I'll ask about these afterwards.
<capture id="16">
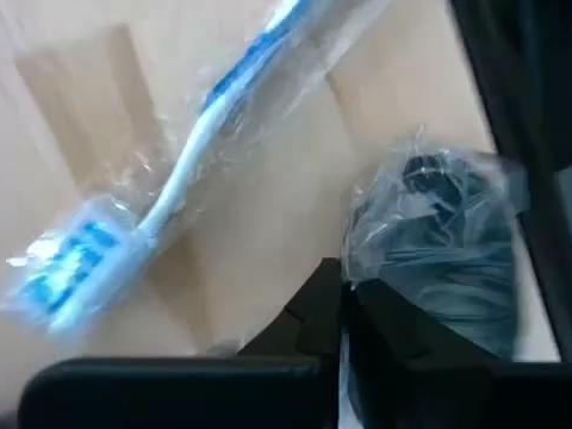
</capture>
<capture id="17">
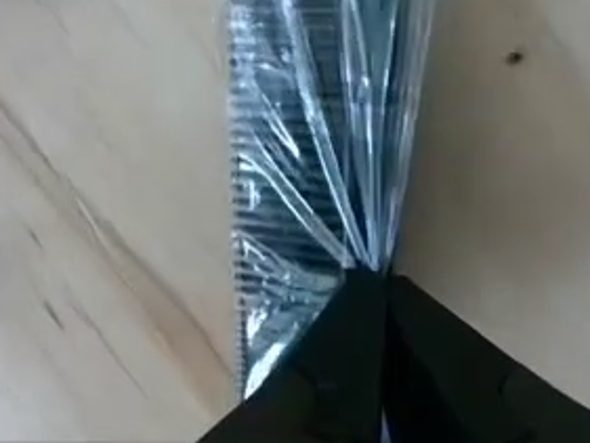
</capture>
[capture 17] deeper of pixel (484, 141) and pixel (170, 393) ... pixel (170, 393)
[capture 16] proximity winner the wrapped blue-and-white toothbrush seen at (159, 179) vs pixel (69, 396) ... pixel (69, 396)
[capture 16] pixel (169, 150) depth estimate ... 11.5 centimeters
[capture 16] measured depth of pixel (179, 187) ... 10.6 centimeters
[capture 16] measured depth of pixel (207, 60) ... 11.5 centimeters
